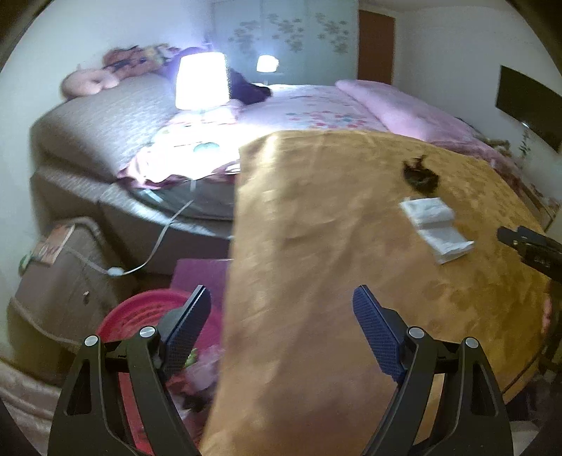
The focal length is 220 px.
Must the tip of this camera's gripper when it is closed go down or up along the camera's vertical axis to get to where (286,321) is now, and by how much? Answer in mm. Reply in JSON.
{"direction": "down", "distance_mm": 27}

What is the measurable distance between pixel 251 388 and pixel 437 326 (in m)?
0.150

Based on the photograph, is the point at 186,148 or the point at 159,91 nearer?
the point at 186,148

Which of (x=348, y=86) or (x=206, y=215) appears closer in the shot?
(x=206, y=215)

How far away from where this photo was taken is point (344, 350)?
0.411 feet

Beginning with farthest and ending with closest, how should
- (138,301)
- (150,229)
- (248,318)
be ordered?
(150,229) > (138,301) > (248,318)

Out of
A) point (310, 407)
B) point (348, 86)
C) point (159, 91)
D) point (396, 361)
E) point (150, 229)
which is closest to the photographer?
point (396, 361)

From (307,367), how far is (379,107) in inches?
46.36

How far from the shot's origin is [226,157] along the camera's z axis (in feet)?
2.211

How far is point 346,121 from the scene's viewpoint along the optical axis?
0.881m

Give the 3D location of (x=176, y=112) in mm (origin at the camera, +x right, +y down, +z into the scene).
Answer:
(-588, -680, 977)

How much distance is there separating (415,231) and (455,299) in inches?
3.40

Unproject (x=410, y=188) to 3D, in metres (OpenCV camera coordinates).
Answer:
(0.178, -0.061, 0.256)

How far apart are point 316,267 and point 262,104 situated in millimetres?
1313

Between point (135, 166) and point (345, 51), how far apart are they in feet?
11.512

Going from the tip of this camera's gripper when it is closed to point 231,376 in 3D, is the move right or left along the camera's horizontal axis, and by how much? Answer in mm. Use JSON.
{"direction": "left", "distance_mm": 38}

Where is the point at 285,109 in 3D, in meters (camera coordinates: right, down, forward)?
(0.024, -0.680, 1.058)

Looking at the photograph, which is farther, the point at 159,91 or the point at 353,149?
the point at 159,91

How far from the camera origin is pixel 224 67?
50.8cm

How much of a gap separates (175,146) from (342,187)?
768mm

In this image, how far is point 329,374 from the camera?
0.374 feet

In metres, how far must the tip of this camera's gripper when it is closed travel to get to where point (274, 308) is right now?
0.029

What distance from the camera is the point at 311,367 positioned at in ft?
0.388

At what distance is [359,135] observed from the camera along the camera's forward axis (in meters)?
0.384

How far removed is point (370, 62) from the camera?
2548 mm

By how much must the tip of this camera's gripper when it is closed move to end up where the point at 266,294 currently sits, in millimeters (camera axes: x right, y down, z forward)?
(-11, 12, 31)

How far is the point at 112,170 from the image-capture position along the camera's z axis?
1.941 feet
